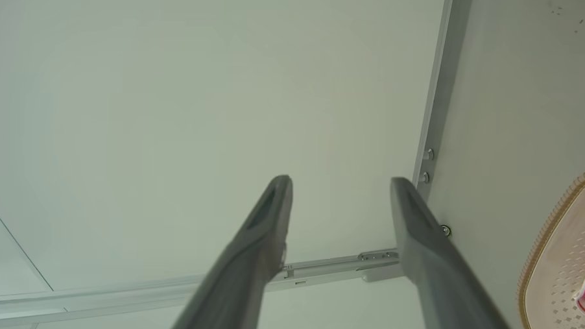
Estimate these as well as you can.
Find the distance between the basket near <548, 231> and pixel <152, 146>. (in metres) Around 0.826 m
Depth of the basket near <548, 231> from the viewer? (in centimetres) Around 36.0 cm
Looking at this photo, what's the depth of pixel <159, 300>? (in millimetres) Around 998 mm
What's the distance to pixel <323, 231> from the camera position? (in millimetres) Around 1037 mm
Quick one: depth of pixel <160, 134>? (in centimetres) Around 81.6 cm
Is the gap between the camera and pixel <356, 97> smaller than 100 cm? Yes
